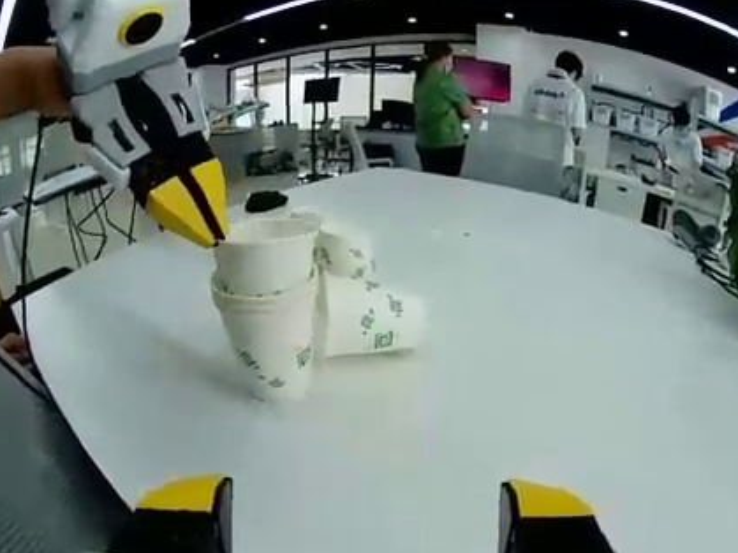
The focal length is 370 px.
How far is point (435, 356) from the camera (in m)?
0.317
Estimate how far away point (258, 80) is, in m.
4.602
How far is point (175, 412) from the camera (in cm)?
24.5
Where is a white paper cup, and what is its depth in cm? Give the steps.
Pixel: (265, 258)
Opposite edges: (215, 258), (312, 254)
Apparent span = √((312 - 215)² + (258 - 254)²) = 97 px
True span ≈ 6.1 cm
Distance = focal length × true span / apparent span = 370 × 6.1 / 97 = 23.3 cm
